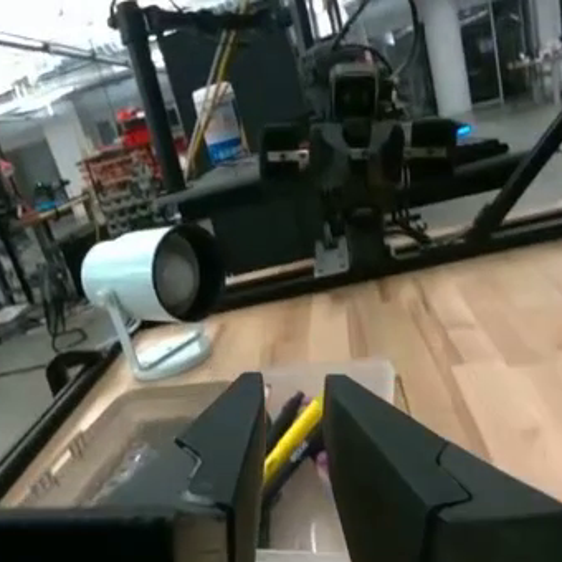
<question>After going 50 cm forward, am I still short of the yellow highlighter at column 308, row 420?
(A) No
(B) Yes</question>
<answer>(A) No</answer>
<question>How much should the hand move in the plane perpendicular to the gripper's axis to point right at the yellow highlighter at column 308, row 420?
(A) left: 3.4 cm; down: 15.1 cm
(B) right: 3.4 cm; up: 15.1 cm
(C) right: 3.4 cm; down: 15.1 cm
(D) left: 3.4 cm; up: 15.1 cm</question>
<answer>(C) right: 3.4 cm; down: 15.1 cm</answer>
